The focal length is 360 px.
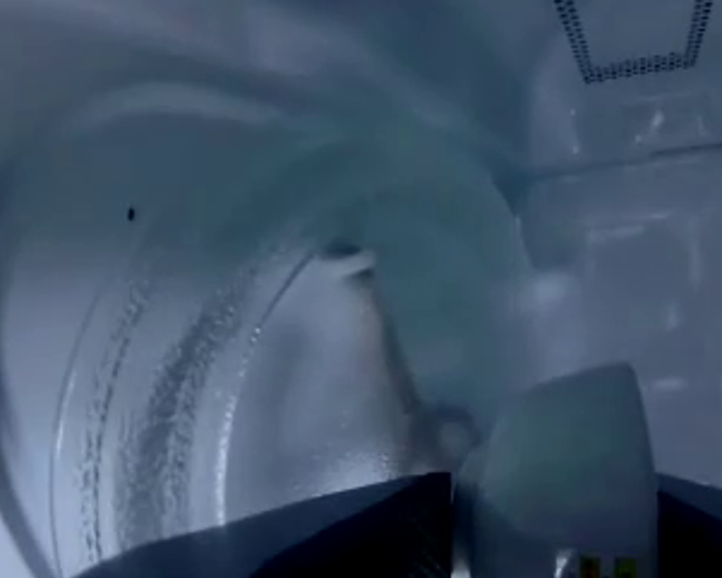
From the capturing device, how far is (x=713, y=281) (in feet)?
0.481

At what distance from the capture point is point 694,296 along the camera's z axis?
15.5 cm

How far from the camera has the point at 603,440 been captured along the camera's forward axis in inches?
2.48

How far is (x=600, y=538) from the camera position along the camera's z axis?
0.169 ft

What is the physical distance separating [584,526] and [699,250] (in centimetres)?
19.8

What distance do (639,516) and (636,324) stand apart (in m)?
0.180

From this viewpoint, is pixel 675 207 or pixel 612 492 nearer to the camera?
pixel 612 492

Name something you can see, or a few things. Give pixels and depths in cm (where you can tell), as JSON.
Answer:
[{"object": "white bowl", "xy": [557, 512], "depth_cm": 6.0}, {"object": "glass turntable", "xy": [202, 384]}]

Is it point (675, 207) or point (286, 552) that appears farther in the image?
point (675, 207)

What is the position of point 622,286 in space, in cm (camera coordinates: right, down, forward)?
(16.0, -0.2, 18.5)

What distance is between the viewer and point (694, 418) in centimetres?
15.8

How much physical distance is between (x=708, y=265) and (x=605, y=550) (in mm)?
200

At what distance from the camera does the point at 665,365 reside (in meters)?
0.170

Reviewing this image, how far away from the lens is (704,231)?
14.8 cm

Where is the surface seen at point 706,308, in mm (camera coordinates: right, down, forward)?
(204, 11, 151)

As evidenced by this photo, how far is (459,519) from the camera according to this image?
0.084 meters

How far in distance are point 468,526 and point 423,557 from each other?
0.014 meters
